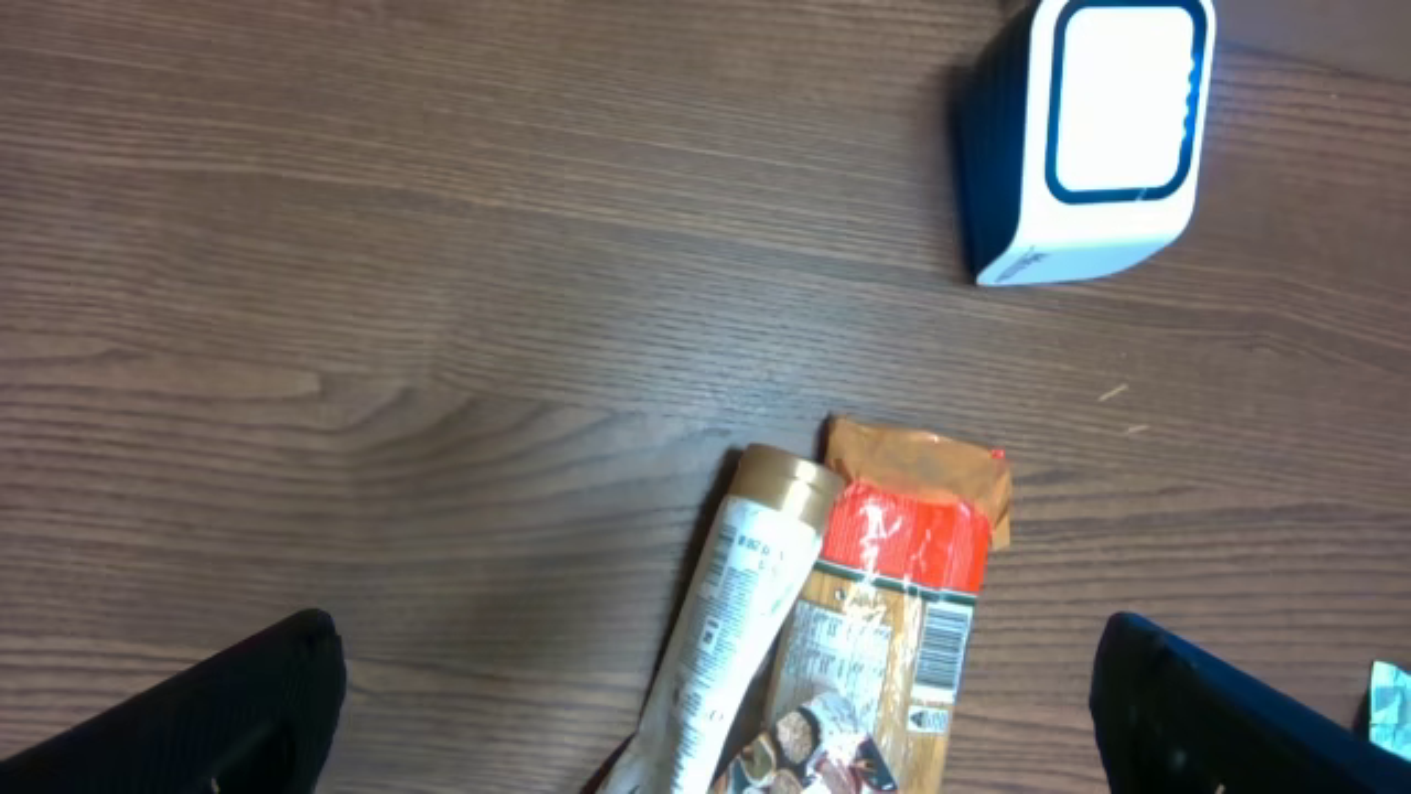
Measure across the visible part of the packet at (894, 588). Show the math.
Real size: about 13.7 cm
Edge pixels: (863, 724), (931, 432)
Size in the image = sqrt((931 - 863)^2 + (724 - 432)^2) = 300 px
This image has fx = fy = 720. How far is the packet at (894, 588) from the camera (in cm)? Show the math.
Distance = focal length * real size / size in the image = 720 * 13.7 / 300 = 32.9 cm
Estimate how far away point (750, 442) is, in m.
0.350
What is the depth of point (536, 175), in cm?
34.4
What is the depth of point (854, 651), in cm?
31.4
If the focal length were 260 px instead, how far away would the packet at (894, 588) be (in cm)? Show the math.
Distance = focal length * real size / size in the image = 260 * 13.7 / 300 = 11.9 cm
